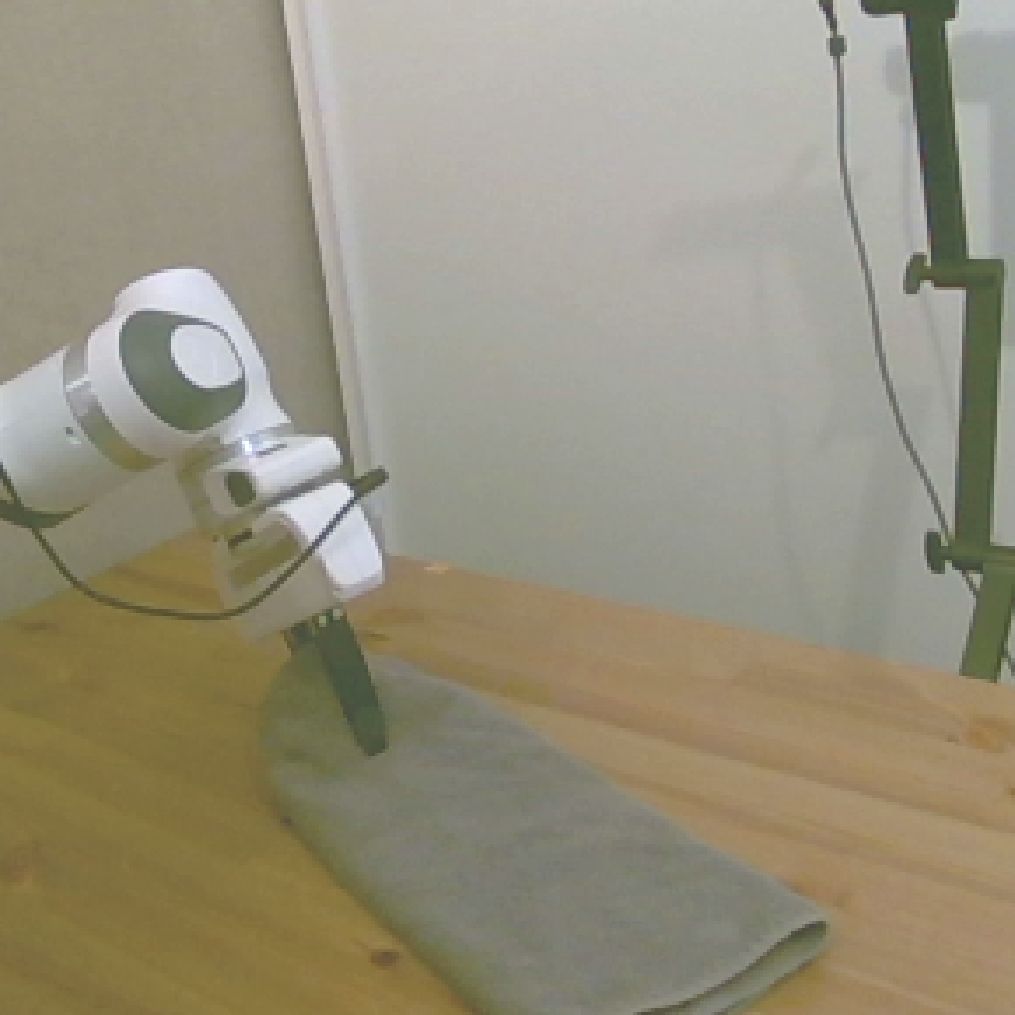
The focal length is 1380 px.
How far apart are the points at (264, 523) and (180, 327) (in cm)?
13.8
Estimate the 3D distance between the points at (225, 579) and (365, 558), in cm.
18.0
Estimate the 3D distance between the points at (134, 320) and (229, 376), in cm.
7.0
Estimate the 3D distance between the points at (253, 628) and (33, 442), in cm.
22.7
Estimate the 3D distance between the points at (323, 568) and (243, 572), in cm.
14.1
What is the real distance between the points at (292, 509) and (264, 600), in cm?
12.3
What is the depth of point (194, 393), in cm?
83.9
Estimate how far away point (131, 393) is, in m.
0.823
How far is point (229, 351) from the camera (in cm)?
88.8
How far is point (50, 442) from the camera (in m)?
0.848
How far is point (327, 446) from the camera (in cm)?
88.8
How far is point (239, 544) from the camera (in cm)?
92.3
